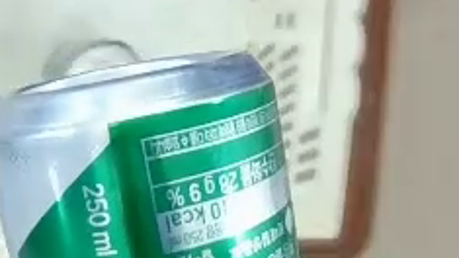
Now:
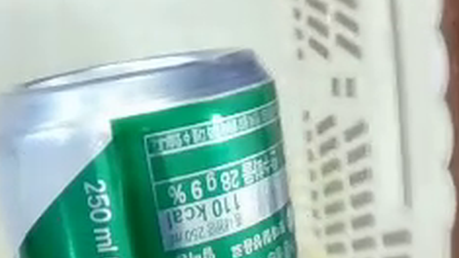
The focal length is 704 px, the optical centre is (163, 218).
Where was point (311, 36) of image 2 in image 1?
out of view
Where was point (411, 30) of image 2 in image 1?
out of view
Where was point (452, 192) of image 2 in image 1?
[357, 92]
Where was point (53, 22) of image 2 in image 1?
out of view
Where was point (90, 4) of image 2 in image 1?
out of view
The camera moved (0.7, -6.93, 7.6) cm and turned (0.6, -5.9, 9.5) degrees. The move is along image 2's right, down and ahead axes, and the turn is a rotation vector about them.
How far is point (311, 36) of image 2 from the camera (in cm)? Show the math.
Same point in image 1: out of view, so can't triangulate
Depth ~ 37.7 cm
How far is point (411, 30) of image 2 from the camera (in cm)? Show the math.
Same point in image 1: out of view, so can't triangulate
Depth ~ 27.0 cm
